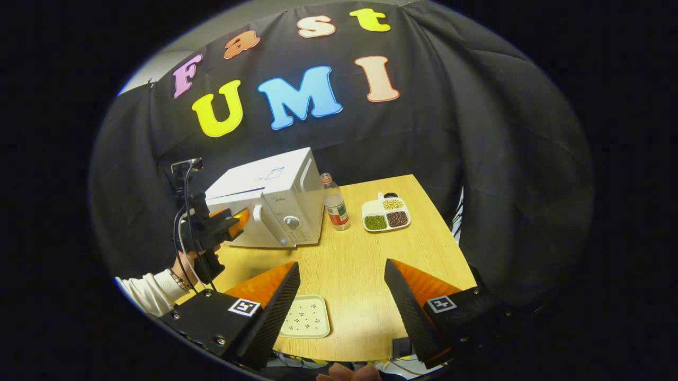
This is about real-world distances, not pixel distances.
Input: How distant is the spot at pixel x=257, y=109 from the spot at pixel x=322, y=297?
Output: The distance is about 89.0 centimetres.
Input: Checking: how far is the spot at pixel x=322, y=297 from my camera right now?
Output: Somewhere near 34.9 centimetres.
Input: Estimate how far from the lens the spot at pixel x=257, y=109 is.
Output: Looks like 65.3 centimetres.
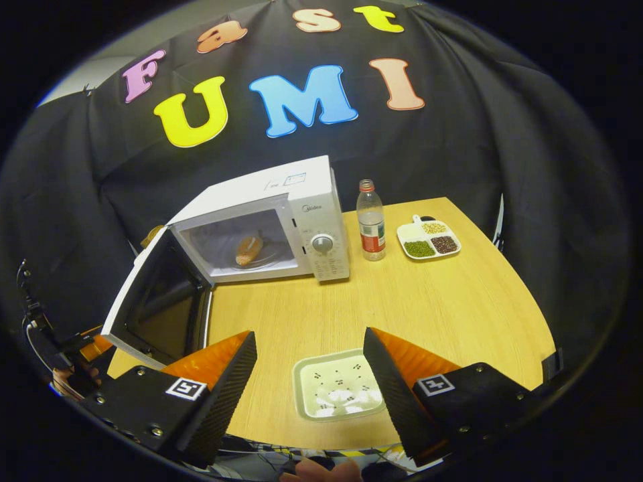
Input: How distant is the spot at pixel x=153, y=247 from the spot at pixel x=173, y=322?
Output: The distance is about 18.9 centimetres.
Input: Checking: how far is the spot at pixel x=168, y=272 from my camera right now?
Output: Somewhere near 39.5 centimetres.
Input: Estimate how far from the lens the spot at pixel x=173, y=322 is.
Output: Looks like 34.0 centimetres.
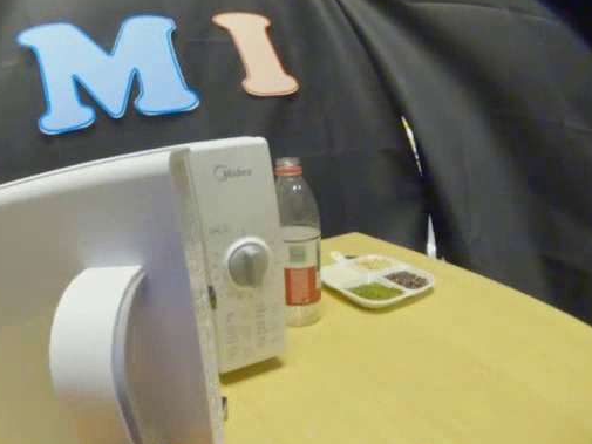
Input: How distant is the spot at pixel x=167, y=207 from the spot at pixel x=129, y=130?
Output: The distance is about 73.7 centimetres.
Input: Checking: how far is the spot at pixel x=167, y=207 from my camera right now?
Output: Somewhere near 10.3 centimetres.
Input: Estimate how far from the lens the spot at pixel x=355, y=176 is.
Output: Looks like 104.5 centimetres.
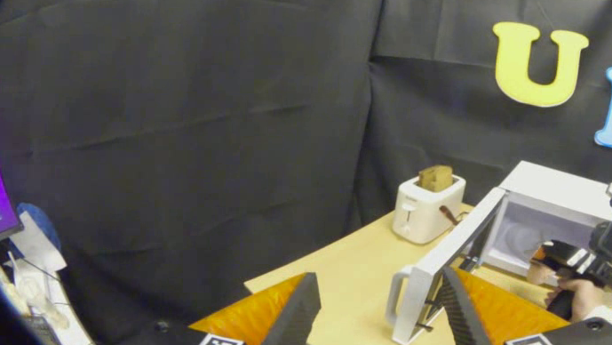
Input: How distant is the spot at pixel x=379, y=98 from the spot at pixel x=288, y=57?
Output: The distance is about 47.3 centimetres.
Input: Checking: how far is the spot at pixel x=356, y=19 from my camera right now?
Output: Somewhere near 94.5 centimetres.
Input: Estimate how far from the lens the spot at pixel x=451, y=106 is.
Output: Looks like 92.1 centimetres.
